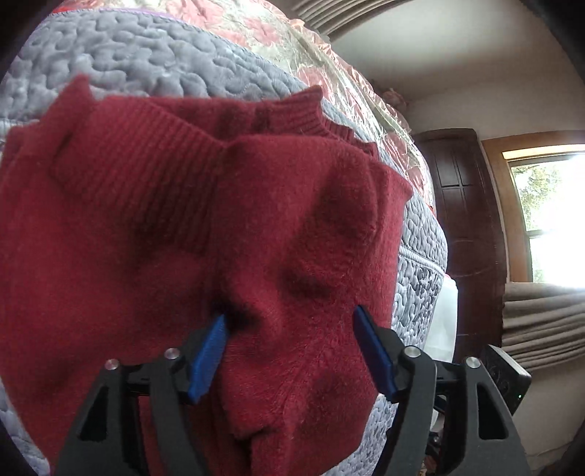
The ribbed hem @ <139, 161> has a depth from the camera of 3.3 inches.
The camera's distance to pixel <256, 428> comes out to 3.5 inches.
The distance between the lens and pixel <163, 357> is 2.6 inches.
